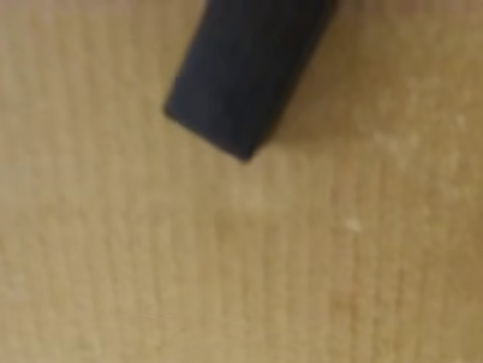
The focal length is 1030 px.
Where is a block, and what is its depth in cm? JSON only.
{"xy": [246, 66], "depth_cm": 14.2}
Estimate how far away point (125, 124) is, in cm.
16.2
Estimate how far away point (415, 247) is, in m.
0.17
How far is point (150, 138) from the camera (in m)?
0.16
